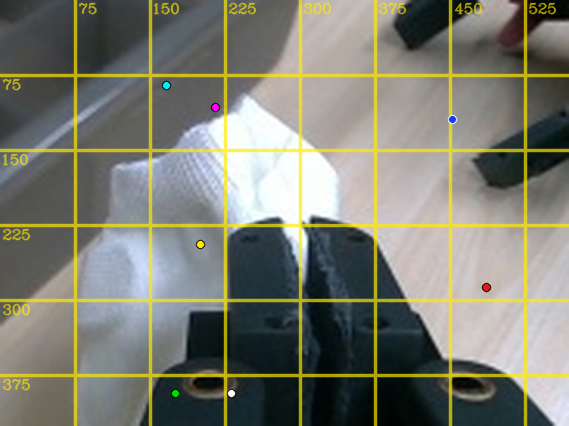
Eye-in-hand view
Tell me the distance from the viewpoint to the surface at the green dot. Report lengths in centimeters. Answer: 7
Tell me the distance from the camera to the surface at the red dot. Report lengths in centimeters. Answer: 26
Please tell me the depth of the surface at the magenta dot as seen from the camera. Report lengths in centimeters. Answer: 27
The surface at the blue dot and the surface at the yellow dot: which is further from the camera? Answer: surface at the blue dot
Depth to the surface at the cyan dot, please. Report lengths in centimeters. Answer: 21
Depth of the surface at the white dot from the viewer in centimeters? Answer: 7
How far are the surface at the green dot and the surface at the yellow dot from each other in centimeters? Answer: 7
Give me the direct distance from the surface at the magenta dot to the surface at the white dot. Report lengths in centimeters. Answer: 21
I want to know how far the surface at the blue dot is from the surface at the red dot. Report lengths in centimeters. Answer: 9
